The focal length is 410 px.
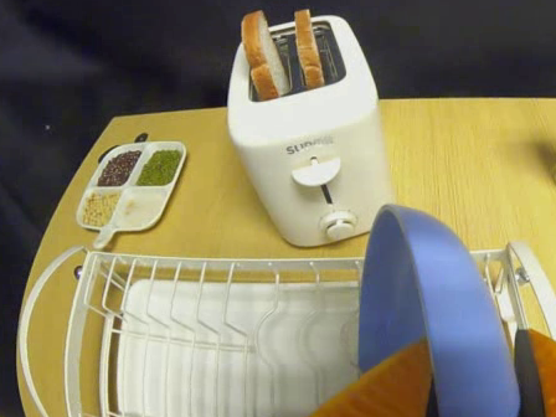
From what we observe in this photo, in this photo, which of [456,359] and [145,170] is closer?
[456,359]

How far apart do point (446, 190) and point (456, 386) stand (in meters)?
0.358

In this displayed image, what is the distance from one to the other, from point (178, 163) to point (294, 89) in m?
0.254

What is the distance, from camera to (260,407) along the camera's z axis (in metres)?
0.309

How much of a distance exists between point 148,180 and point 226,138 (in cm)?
13.1

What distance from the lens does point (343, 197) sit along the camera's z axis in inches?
13.45

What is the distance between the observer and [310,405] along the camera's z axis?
298mm

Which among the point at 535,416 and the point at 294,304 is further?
the point at 294,304

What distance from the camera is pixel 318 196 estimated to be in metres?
0.338

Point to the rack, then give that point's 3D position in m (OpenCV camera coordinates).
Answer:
(183,341), at (-0.106, 0.139, 0.366)

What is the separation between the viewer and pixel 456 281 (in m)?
0.109

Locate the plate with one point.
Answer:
(430,329)

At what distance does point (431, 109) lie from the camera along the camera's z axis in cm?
50.2

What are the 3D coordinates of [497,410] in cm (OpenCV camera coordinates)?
(4.5, 5.9, 7.8)

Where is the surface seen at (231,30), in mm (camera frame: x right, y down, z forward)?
(-90, -268, 523)

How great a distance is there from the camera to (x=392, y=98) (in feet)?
1.880

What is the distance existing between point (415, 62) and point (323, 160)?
326 millimetres

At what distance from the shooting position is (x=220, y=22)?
514 mm
